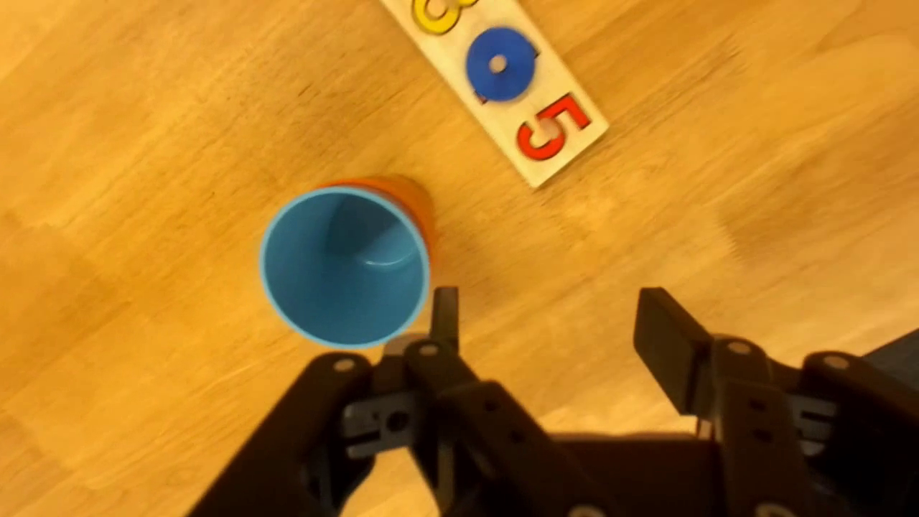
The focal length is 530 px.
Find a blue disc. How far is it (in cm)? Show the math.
Location: (502, 85)
Opposite edges: (467, 63), (535, 63)
Span in the image = 535 - 467 = 68 px
Real span ≈ 3.7 cm
Distance from the camera = focal length * real span / span in the image = 530 * 3.7 / 68 = 28.8 cm
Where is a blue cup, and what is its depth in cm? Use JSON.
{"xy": [342, 261], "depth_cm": 32.5}
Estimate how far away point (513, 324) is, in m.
0.348
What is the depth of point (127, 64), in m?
0.315
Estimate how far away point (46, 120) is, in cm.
33.0
